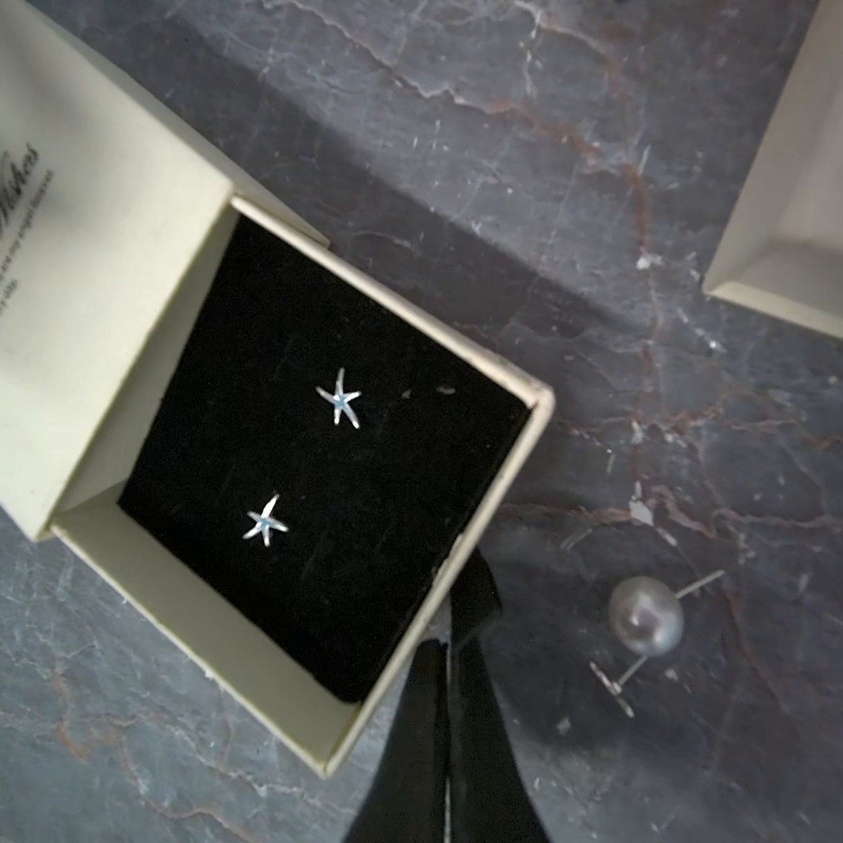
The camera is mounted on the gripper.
Which sideways direction is toward the drawer at pixel column 187, row 606 for the gripper, left or right?
left
To reach the drawer at pixel column 187, row 606, which way would the loose pearl stud at pixel column 645, row 620 need to slide across the image, right or left?
left
